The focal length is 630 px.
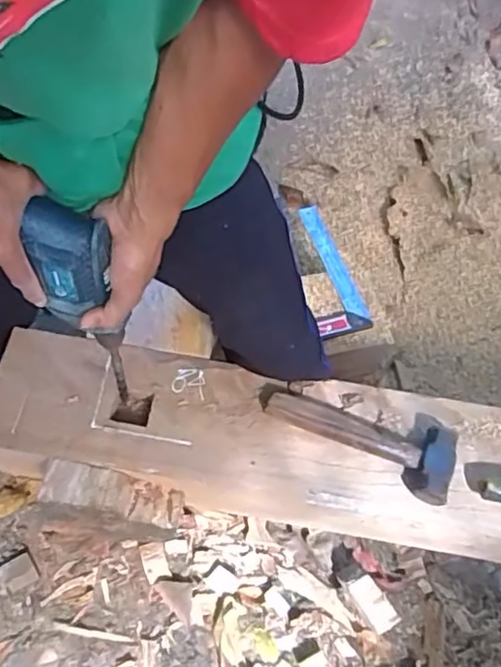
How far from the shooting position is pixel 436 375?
125.6 cm

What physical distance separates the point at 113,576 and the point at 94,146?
2.691 ft

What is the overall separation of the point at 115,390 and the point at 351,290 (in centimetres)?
55.2

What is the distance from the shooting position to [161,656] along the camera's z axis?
3.274 ft

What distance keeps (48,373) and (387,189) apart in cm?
95.2

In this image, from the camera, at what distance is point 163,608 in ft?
3.380

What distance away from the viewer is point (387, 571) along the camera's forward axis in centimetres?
108.5

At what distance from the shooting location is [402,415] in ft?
2.684

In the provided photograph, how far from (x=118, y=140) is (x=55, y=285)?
0.141 m

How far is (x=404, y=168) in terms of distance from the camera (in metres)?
1.489

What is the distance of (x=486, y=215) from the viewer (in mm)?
1452

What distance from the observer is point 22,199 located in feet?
1.542

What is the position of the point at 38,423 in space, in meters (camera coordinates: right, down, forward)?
(-0.269, 0.115, 0.759)

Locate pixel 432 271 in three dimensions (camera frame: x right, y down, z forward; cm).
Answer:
(37.4, -12.6, 137.5)

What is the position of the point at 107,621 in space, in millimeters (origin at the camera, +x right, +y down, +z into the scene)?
(-244, 484, 1015)

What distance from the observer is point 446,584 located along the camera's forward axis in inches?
42.65

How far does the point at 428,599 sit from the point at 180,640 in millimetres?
422
